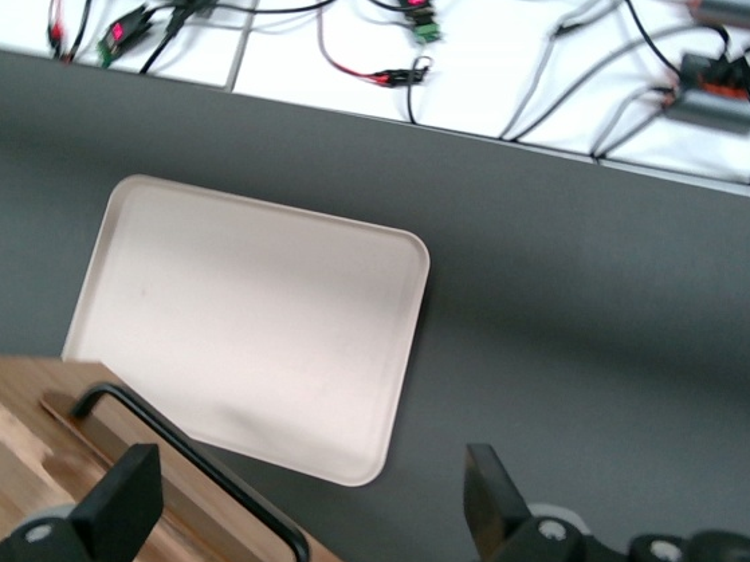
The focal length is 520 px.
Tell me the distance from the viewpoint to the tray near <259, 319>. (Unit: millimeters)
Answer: I'd estimate 576 mm.
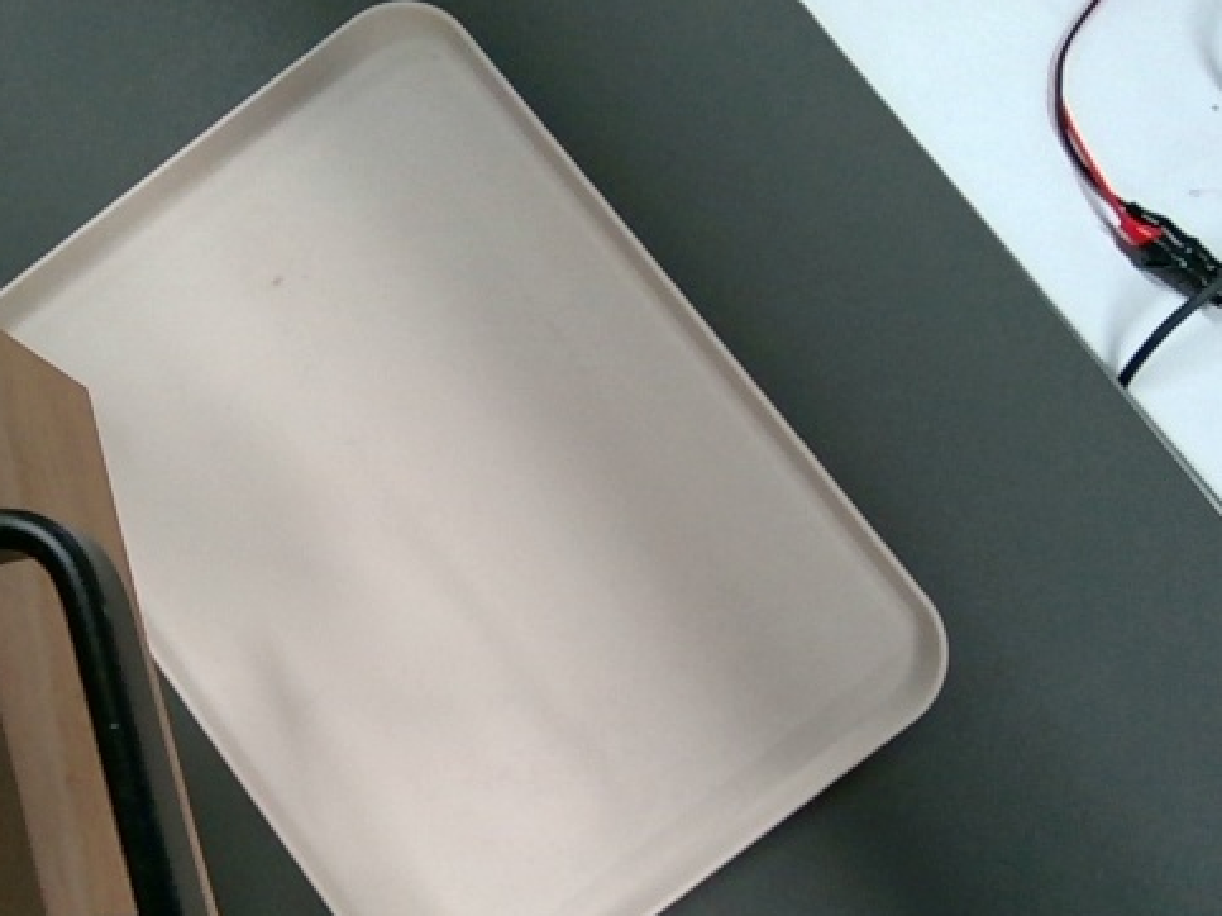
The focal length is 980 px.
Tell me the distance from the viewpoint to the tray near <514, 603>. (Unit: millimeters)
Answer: I'd estimate 422 mm.
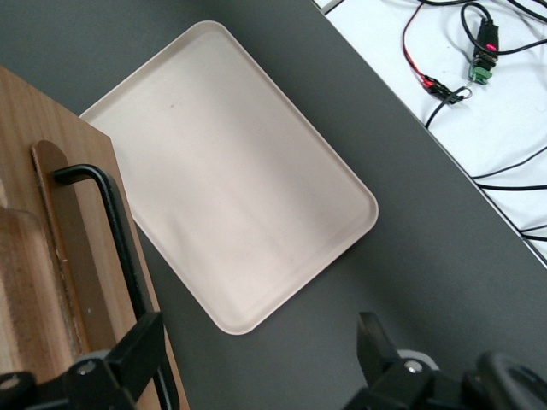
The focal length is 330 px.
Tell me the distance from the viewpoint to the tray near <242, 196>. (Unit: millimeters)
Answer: I'd estimate 466 mm.
